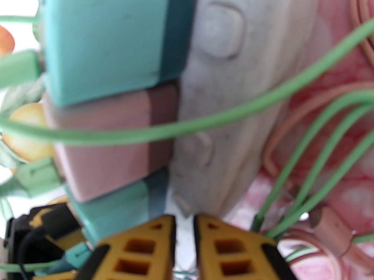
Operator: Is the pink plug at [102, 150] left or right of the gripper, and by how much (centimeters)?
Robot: Looks like 2.8 centimeters to the left.
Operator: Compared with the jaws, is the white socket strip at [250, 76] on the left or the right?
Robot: Should be right.
